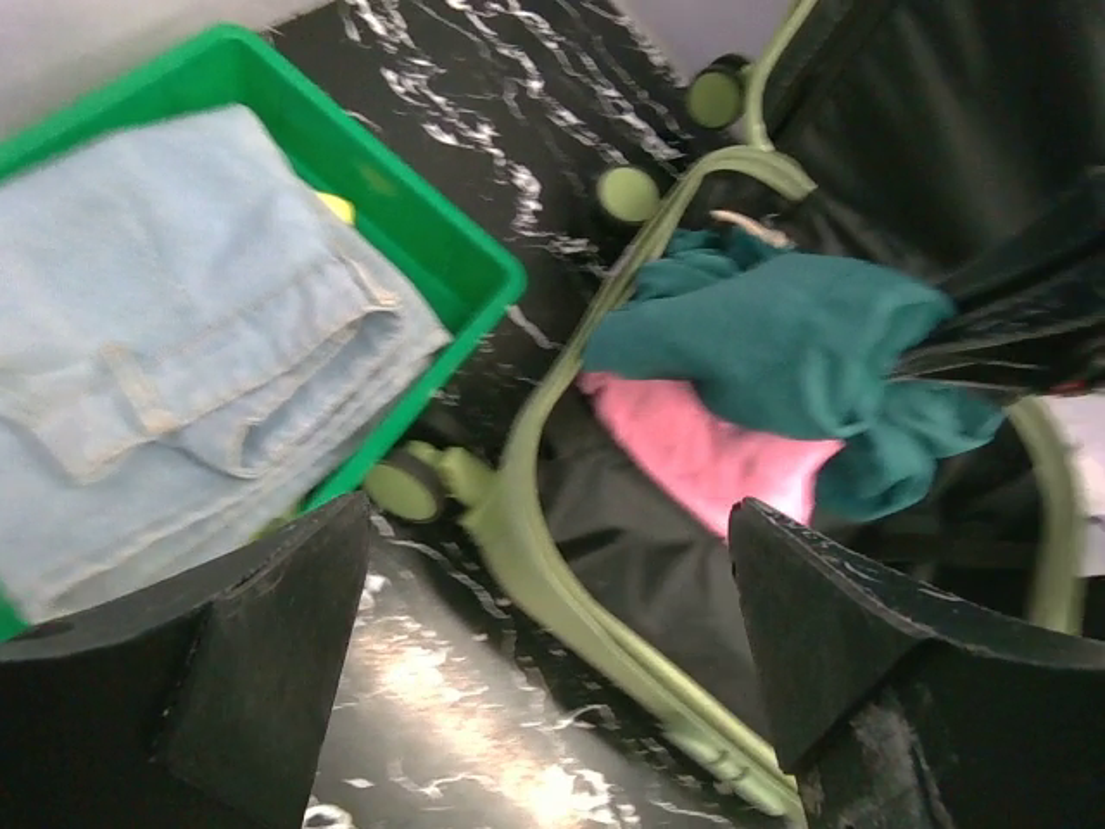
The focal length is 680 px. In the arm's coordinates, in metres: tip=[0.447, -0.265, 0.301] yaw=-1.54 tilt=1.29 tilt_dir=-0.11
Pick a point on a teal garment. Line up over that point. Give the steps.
Teal garment: at (788, 341)
Spot straight below the gripper: (341, 623)
Gap right in the picture ≈ 0.121 m
Gap up in the picture ≈ 0.091 m
Picture right, in the arm's axes = (cos(yaw), sin(yaw)) = (cos(-1.54), sin(-1.54)) = (0.031, -1.000)
Picture up, in the arm's axes = (-sin(yaw), cos(yaw)) = (1.000, 0.031)
Move = gap right * picture right + gap up * picture up = 0.121 * (0.031, -1.000) + 0.091 * (1.000, 0.031) = (0.095, -0.118) m
Target = tip + move = (0.447, -0.265) + (0.095, -0.118) = (0.542, -0.383) m
Length of the move = sqrt(0.095^2 + (-0.118)^2) = 0.151 m
Already lined up (within 0.02 m)? 0.151 >= 0.02, so no
